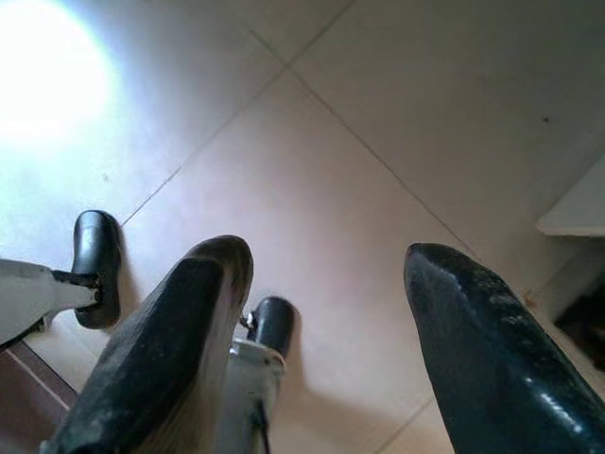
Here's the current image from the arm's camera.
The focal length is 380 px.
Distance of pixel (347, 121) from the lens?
The camera is 25.0 inches from pixel (347, 121).

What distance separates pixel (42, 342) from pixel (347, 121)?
Best guess: 25.0 inches.

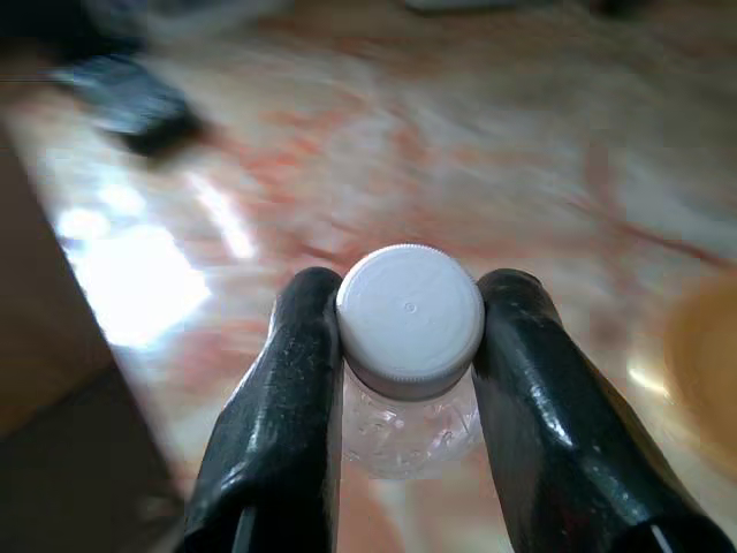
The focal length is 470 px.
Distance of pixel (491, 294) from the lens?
The camera is 3.7 inches from pixel (491, 294).

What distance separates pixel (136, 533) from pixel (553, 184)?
Best guess: 37.7 inches.

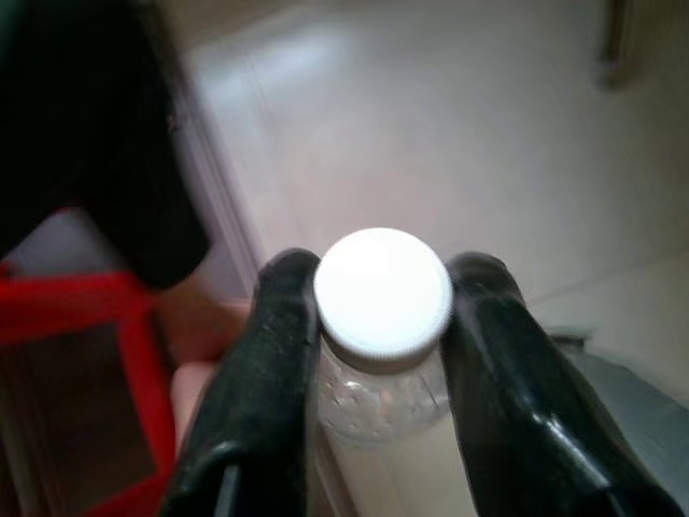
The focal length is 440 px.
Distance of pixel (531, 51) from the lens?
The camera is 32.0 inches from pixel (531, 51).

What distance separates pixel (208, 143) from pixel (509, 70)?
Best guess: 22.5 inches.

